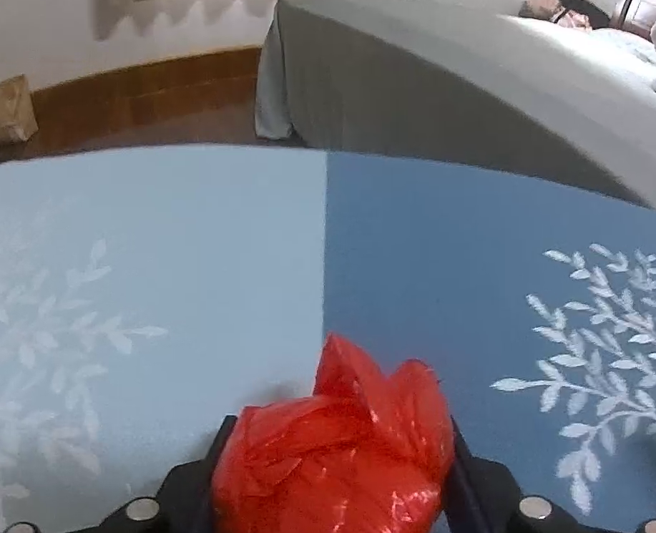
What distance separates point 519,360 from the camera? Give it in inches. Digits only.
6

How far does point 624,357 lie from the point of view of this shot? Give it in inches. Digits only.
6

How far from the camera would you say point 512,189 is? Give it in inches. Digits only.
10

I want to know how far point 84,182 is from the camera. Give it in inches. Digits only.
9

How far into the scene is point 361,199, counting from the camera? Give it in inches. Digits only.
9

Between point 624,357 and point 309,442, what's the distance? Give it in inches. Digits only.
6

Tell me the distance between the camera and point 328,252. Give it in inches. Digits only.
8

distance from camera to point 309,442? Give it in inches. Digits only.
3

